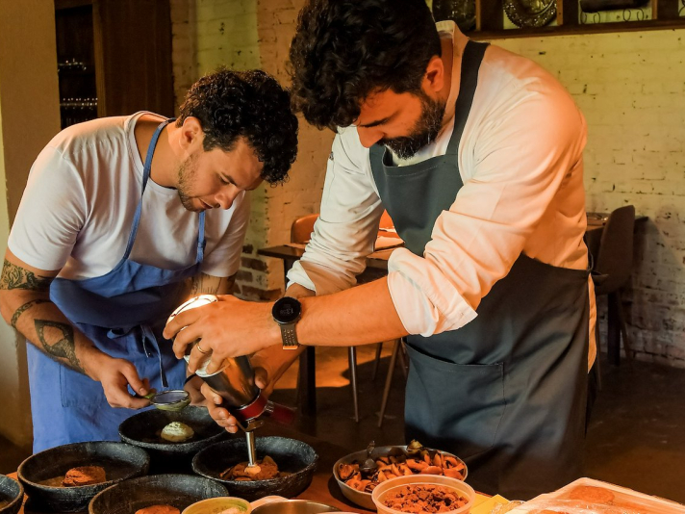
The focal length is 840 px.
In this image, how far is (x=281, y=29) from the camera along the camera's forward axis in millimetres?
4890

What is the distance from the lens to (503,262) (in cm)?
140

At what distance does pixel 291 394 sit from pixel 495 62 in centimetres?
325

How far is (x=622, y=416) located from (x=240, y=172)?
9.81 ft

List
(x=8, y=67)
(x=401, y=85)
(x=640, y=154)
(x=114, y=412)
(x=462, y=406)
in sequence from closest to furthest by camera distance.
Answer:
(x=401, y=85) < (x=462, y=406) < (x=114, y=412) < (x=8, y=67) < (x=640, y=154)

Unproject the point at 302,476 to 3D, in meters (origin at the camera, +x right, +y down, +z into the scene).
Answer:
(-0.07, 0.40, 1.55)

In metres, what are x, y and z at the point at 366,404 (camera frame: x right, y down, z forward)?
(0.12, 0.77, 4.40)

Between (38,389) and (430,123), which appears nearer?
(430,123)

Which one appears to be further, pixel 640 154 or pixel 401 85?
pixel 640 154

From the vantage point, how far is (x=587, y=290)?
175cm

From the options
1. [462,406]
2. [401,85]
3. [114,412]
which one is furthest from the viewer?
[114,412]

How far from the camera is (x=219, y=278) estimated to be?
223 cm

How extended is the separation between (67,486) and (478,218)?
0.88 meters

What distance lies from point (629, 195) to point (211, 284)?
344 centimetres

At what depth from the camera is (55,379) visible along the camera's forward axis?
81.1 inches

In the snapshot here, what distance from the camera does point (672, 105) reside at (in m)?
4.69

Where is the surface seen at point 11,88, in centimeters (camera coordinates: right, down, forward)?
(-144, -73, 369)

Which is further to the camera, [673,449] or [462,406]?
[673,449]

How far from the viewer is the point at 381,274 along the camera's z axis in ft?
11.8

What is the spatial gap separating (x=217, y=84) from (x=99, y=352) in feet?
2.17

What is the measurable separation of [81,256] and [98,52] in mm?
3222

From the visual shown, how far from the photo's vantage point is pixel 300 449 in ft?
5.59

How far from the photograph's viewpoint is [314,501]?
4.76 ft
